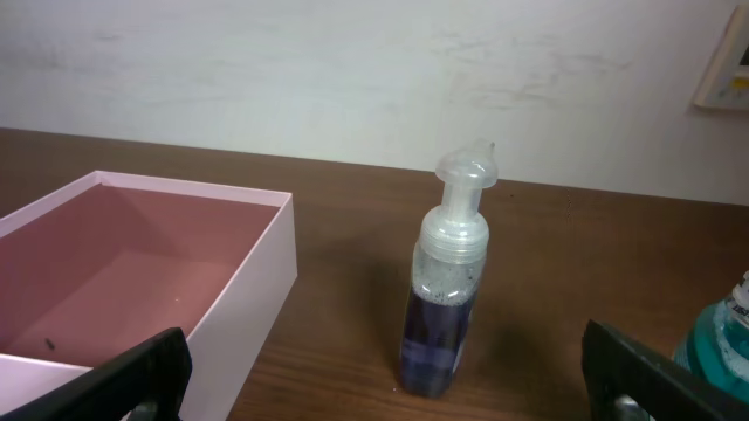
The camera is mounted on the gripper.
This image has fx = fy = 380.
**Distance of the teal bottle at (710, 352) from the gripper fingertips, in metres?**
approximately 0.157 m

